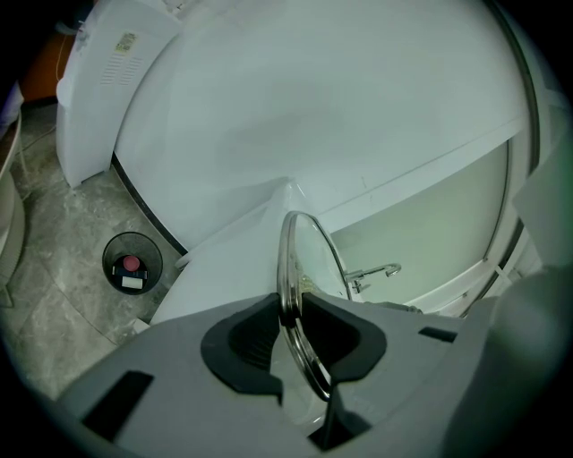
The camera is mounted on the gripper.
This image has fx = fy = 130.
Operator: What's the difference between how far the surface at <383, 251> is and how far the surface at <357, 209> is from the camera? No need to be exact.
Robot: The surface at <383, 251> is farther by 11 inches.
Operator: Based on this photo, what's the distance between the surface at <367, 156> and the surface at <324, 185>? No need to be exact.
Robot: roughly 7 inches
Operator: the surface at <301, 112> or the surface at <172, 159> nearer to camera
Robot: The surface at <301, 112> is closer.
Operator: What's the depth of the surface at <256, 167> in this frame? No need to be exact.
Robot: The camera is 16 inches from the surface at <256, 167>.
